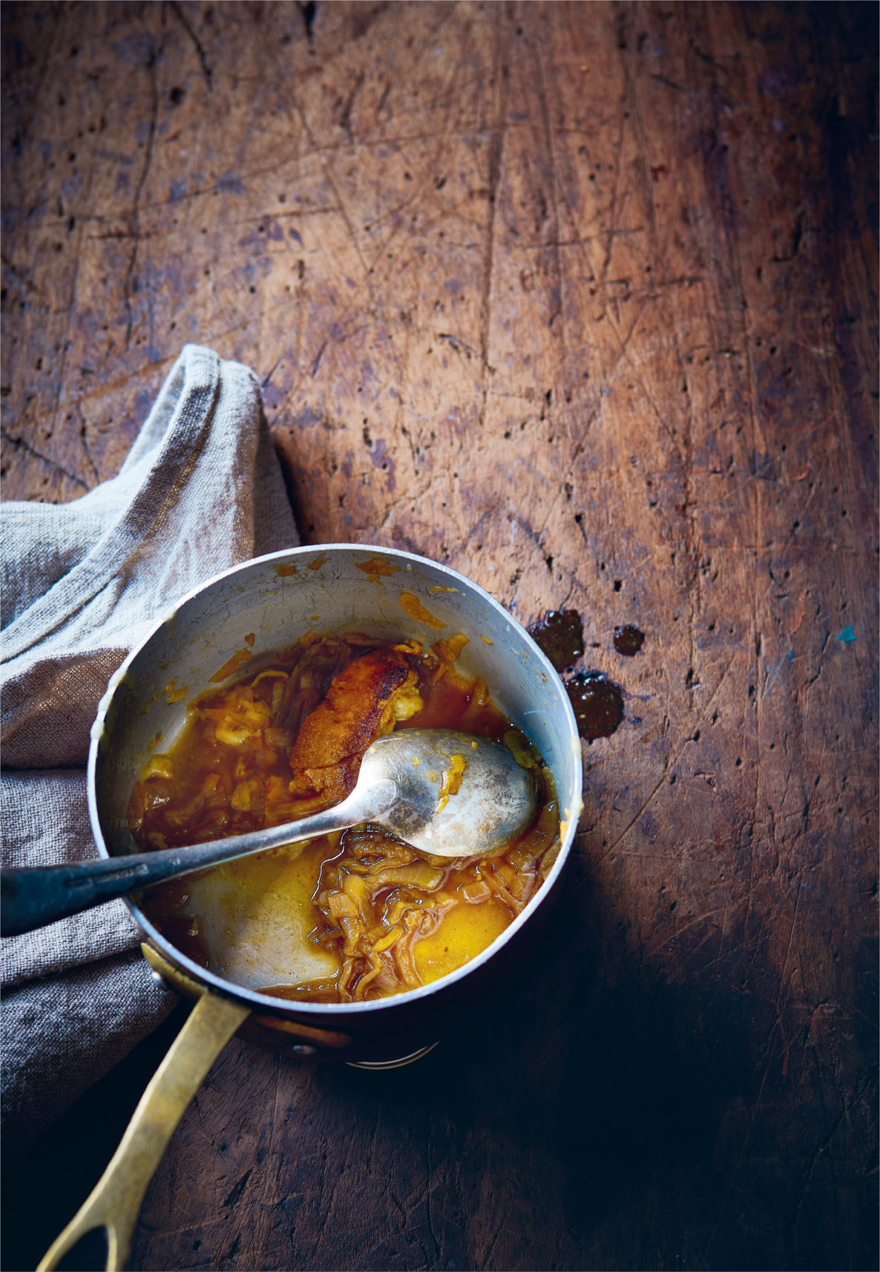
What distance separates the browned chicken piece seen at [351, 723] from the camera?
12.6 inches

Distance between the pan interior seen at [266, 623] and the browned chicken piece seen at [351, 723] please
1.8 inches

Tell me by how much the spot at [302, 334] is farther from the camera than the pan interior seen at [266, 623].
3.2 inches

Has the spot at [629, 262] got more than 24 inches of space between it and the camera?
no

